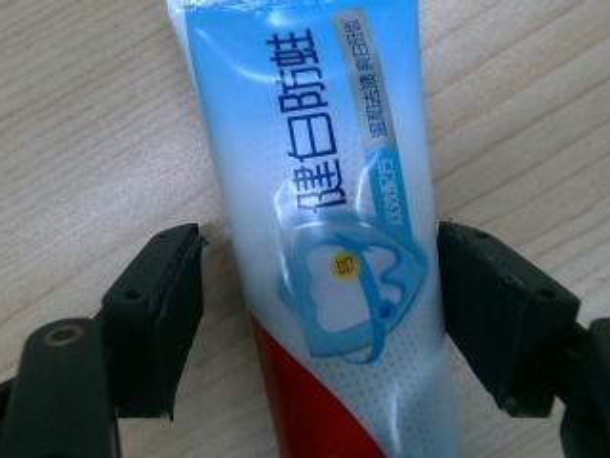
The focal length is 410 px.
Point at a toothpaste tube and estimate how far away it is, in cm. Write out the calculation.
Location: (305, 65)
Opposite edges: (233, 235), (432, 217)
Span in pixels = √((432 - 233)² + (235 - 217)²) = 200 px
Actual span ≈ 4.1 cm
Depth = focal length · actual span / span in pixels = 410 · 4.1 / 200 = 8.4 cm
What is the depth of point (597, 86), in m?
0.102
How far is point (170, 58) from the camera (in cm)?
10.5
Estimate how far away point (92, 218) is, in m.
0.109
